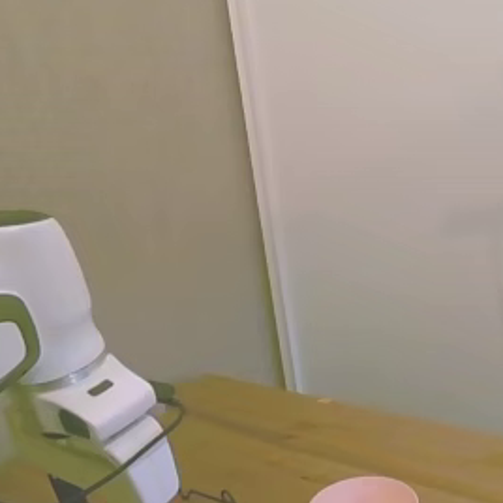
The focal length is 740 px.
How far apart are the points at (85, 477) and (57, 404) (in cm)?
9.5
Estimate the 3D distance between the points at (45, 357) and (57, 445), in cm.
11.6
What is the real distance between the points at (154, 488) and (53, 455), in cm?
12.9
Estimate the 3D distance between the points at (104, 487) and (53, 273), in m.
0.193
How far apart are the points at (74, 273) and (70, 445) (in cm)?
16.2
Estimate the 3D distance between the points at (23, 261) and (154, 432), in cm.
17.2
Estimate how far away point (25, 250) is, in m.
0.559
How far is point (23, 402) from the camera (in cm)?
60.4
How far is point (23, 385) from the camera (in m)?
0.595
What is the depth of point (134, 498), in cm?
60.8
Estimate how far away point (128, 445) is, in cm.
58.9
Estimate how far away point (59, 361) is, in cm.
59.2
